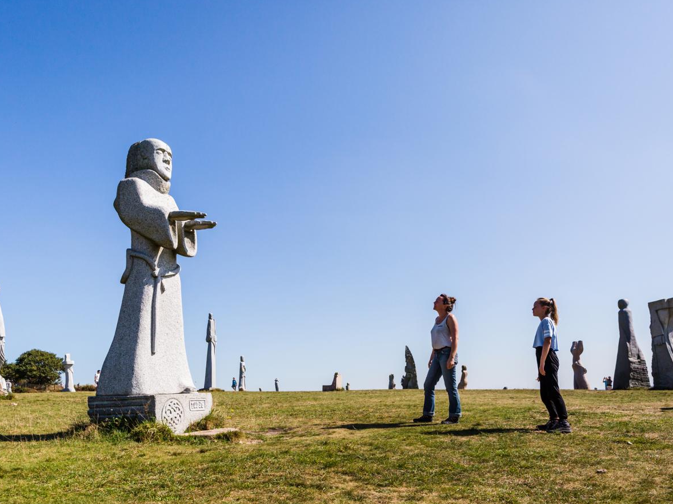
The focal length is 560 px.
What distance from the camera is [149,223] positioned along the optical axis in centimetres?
903

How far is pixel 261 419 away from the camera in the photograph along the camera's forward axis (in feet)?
34.5

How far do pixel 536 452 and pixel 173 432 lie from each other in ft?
15.9

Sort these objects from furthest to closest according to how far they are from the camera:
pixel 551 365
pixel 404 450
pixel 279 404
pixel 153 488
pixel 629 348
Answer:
pixel 629 348 > pixel 279 404 > pixel 551 365 > pixel 404 450 > pixel 153 488

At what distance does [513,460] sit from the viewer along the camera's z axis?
223 inches

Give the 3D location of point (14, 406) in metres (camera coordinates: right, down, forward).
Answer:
(-8.07, 3.88, 14.16)

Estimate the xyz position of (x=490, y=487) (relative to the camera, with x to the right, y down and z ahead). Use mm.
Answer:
(1315, 2011, 4827)

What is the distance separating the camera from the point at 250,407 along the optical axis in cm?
1318

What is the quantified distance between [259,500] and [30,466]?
285cm

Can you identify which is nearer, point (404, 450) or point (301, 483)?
point (301, 483)

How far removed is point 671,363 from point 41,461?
69.1 ft

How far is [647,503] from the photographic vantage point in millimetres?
4229

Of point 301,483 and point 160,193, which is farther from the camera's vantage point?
point 160,193

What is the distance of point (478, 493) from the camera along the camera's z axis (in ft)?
15.3

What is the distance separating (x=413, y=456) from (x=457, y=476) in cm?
86

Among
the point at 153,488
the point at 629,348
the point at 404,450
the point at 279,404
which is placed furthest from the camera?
the point at 629,348

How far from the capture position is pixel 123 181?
9.26m

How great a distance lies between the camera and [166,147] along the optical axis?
986cm

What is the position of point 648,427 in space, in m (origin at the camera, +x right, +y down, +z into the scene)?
(4.21, 2.36, 7.61)

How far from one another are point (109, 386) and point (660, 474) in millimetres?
7150

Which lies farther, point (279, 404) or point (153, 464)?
point (279, 404)

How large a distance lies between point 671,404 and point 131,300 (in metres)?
10.7

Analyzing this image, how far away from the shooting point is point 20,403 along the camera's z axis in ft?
51.3
